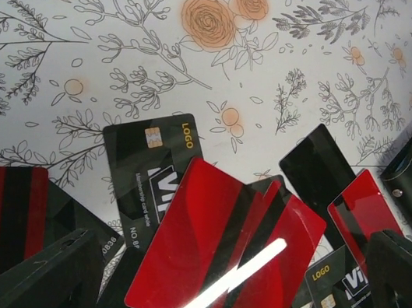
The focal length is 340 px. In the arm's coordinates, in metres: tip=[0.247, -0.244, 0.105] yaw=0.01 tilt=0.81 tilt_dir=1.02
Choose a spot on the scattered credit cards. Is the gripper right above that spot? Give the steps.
Scattered credit cards: pixel (209, 243)
Spot straight below the gripper: (147, 227)
Gap right in the image ≈ 0.036 m
Gap up in the image ≈ -0.010 m
Image right, in the arm's axes = (cos(yaw), sin(yaw)) = (cos(0.01), sin(0.01)) = (1.000, 0.010)
Image up, in the arm's axes = (-sin(yaw), cos(yaw)) = (-0.010, 1.000)
Move = gap right × image right + gap up × image up = 0.036 × (1.000, 0.010) + (-0.010) × (-0.010, 1.000) = (0.036, -0.010) m
Goal = tip + move = (0.247, -0.244) + (0.036, -0.010) = (0.283, -0.254) m
Length of the move = √(0.036² + (-0.010)²) = 0.037 m
Lined up (within 0.02 m)? 0.037 ≥ 0.02, so no
